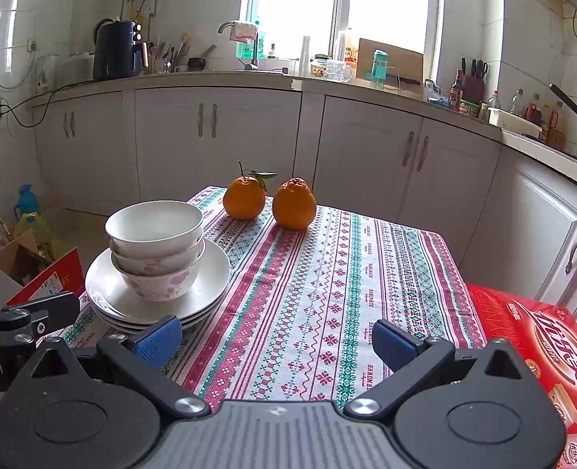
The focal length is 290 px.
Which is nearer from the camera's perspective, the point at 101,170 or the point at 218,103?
the point at 218,103

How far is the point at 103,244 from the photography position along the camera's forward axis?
1373 millimetres

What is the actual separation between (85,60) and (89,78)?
12.4cm

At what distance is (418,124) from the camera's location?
100.2 centimetres

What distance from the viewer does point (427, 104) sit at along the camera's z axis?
0.931 m

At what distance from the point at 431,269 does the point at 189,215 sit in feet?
1.362

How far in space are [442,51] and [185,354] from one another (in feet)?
5.722

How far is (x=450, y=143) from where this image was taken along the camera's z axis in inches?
39.56

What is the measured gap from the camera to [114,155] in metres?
1.250

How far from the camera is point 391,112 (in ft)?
3.286

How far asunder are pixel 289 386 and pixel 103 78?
1.497m

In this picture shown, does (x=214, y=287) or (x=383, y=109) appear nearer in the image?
(x=214, y=287)

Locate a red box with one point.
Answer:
(543, 337)

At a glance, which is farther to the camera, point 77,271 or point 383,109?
point 383,109

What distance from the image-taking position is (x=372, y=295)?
1.344ft

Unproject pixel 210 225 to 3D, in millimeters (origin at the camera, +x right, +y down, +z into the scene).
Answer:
(-142, -18, 531)

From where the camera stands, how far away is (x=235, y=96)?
1062 millimetres

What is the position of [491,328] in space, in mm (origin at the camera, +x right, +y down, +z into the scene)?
(330, 145, 377)
